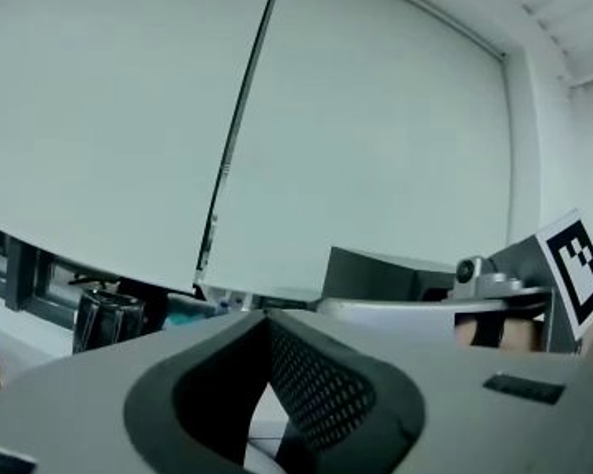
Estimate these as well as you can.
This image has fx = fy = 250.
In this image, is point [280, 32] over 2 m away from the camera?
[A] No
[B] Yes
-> [A]
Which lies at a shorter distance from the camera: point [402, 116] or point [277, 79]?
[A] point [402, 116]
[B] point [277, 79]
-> [B]
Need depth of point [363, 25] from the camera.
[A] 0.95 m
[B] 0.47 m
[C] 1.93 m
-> [A]
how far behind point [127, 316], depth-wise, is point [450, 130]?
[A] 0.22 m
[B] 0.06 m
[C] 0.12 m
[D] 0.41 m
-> [D]
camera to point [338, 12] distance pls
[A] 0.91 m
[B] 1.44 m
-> [A]
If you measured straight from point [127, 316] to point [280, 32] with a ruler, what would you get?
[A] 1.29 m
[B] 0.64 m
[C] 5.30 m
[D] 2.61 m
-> [A]
